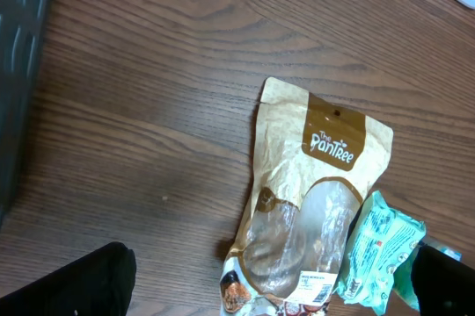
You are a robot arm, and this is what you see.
fingertips to the teal packet at (388, 233), forward component along the gripper's axis only in centimeters? Just the number.
=> 16.1
fingertips to the brown pouch at (322, 144), forward component along the gripper's axis only in centimeters? Just the number.
=> 17.1
quick check: the teal packet at (388, 233) left or right of the tool tip
=> right
Based on this wrist cam shot, is the brown pouch at (322, 144) left of where the TCP is now?
=> No.
